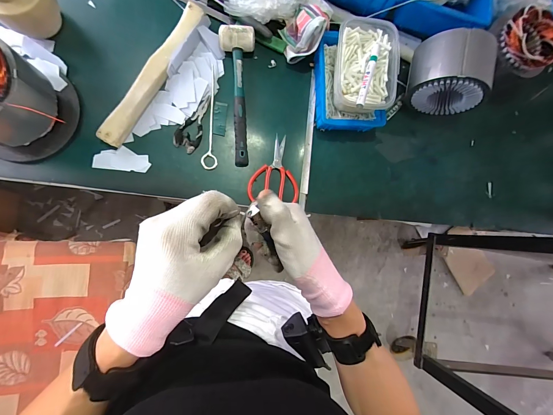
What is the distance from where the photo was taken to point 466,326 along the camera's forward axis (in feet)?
4.858

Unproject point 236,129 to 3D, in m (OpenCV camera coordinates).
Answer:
(-0.083, -0.163, 0.565)

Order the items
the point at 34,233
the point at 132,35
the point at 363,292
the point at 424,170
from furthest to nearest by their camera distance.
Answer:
the point at 363,292
the point at 34,233
the point at 424,170
the point at 132,35

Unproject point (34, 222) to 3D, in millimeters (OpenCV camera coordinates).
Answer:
(-988, 60, 1109)

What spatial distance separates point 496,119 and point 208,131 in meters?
0.685

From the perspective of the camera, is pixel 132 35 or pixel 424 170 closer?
pixel 132 35

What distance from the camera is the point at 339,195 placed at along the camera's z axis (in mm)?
615

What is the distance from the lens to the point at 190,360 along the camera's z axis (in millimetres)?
295

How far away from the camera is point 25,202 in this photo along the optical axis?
1092 mm

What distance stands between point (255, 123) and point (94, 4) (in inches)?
15.66

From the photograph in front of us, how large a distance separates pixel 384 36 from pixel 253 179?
1.242ft

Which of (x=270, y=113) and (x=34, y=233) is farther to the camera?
(x=34, y=233)

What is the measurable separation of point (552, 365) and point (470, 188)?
68.43 inches

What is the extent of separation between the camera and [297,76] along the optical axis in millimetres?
612

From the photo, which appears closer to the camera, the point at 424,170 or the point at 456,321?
the point at 424,170

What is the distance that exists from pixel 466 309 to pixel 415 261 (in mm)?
460

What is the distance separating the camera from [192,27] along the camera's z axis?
1.785 feet

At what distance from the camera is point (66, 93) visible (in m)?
0.523

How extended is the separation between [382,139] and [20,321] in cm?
97.3

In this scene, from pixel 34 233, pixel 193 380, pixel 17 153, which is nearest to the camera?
pixel 193 380

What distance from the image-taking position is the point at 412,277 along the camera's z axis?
1391 mm

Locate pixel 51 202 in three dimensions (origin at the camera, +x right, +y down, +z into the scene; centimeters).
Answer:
(-94.8, -2.2, 114.4)

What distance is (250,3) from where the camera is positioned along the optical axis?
533 mm
